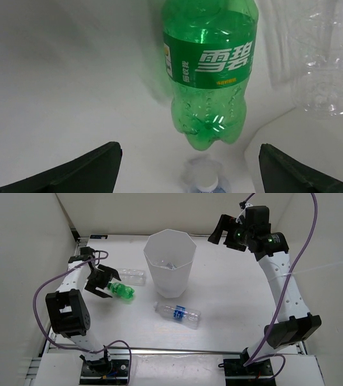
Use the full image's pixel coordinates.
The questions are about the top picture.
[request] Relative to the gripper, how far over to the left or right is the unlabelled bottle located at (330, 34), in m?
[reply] 0.131m to the right or so.
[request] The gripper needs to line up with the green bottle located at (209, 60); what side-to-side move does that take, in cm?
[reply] Approximately 1.2cm to the right.
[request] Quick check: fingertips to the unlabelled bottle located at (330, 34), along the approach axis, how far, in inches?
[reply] Approx. 5.2in.
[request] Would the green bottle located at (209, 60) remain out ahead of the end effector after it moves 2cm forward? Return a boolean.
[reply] True
